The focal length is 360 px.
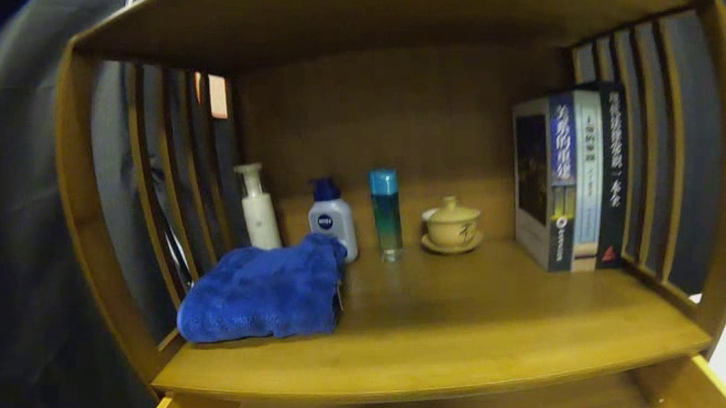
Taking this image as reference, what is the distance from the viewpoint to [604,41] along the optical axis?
0.362m

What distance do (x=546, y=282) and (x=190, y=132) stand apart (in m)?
0.487

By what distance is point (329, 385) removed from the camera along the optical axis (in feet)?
0.809

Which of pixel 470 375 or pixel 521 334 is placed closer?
pixel 470 375

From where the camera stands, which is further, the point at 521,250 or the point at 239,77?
the point at 239,77

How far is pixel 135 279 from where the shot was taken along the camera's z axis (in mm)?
901

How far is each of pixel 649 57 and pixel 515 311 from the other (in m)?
0.372

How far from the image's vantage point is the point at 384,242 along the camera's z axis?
514mm

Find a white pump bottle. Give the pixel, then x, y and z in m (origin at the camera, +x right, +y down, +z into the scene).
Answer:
(257, 207), at (-0.152, 0.000, 0.510)

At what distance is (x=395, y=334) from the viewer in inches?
12.19

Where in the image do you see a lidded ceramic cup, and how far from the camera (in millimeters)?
(452,227), 479 millimeters

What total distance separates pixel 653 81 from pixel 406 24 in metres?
0.308

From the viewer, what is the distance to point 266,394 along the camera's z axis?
0.244 m

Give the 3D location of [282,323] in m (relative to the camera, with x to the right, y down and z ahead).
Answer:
(-0.078, 0.123, 0.312)

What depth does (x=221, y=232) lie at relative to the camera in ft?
1.596

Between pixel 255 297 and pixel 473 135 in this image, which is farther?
pixel 473 135

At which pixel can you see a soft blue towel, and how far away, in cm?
(265,293), 32.0 cm

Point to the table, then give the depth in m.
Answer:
(476, 337), 0.284 m

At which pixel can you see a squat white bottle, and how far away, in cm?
(331,222), 50.9 cm

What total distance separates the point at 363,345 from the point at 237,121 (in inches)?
17.59

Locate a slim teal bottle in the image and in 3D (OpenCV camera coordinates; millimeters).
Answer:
(385, 211), at (31, 12, 497)

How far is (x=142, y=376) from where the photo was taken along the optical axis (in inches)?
10.18

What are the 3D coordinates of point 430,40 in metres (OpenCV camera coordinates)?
(0.087, -0.293, 0.491)
